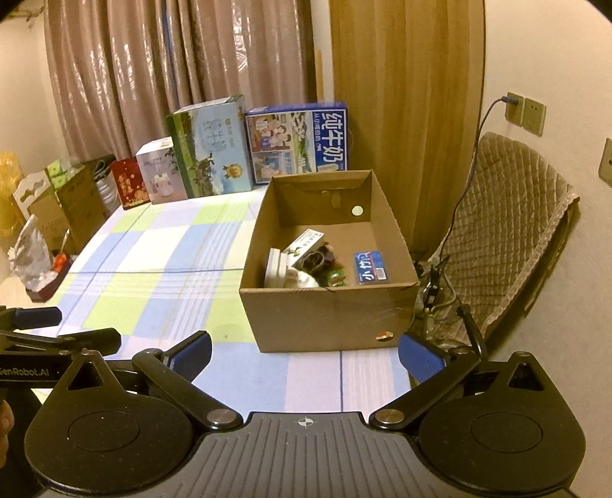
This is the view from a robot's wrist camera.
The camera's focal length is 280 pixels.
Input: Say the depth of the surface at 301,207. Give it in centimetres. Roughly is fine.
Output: 62 cm or so.
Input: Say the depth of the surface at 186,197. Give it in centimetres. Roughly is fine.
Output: 81 cm or so.
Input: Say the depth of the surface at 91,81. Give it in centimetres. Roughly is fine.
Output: 117 cm or so.
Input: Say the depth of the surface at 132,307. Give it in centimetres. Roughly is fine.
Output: 50 cm or so.
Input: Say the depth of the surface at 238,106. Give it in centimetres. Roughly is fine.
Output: 65 cm or so.
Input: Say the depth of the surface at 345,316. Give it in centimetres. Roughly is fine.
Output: 35 cm or so.
